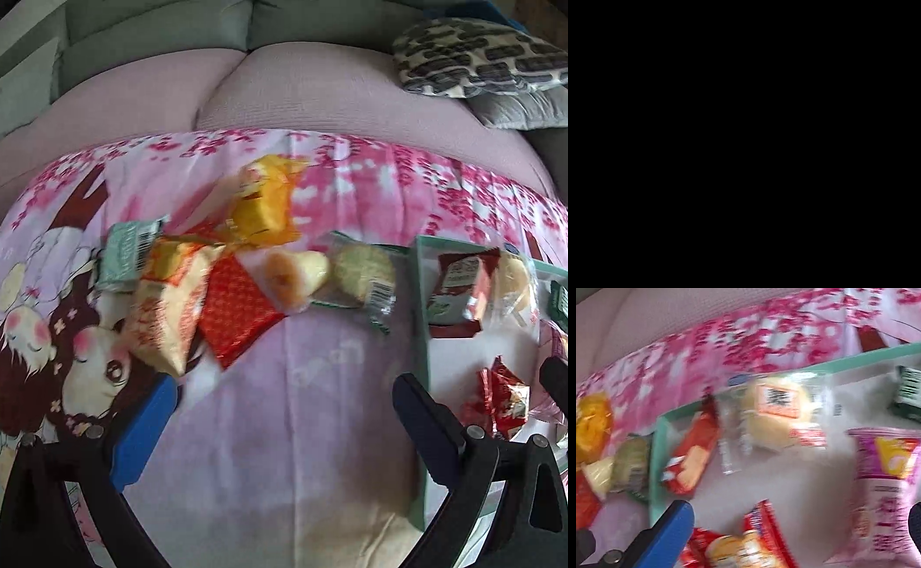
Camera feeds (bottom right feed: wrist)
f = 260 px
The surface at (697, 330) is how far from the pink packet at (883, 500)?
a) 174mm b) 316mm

b

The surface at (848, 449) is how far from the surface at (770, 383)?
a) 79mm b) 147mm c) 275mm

a

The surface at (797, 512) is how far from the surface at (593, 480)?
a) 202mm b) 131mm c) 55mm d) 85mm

a

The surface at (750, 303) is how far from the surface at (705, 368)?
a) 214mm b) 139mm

b

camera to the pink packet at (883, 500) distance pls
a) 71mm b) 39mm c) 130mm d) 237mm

c

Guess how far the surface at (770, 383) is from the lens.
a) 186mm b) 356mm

a

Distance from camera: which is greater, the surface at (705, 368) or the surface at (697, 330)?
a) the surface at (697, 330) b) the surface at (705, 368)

a

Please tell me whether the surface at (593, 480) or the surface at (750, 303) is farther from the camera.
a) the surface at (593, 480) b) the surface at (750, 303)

b

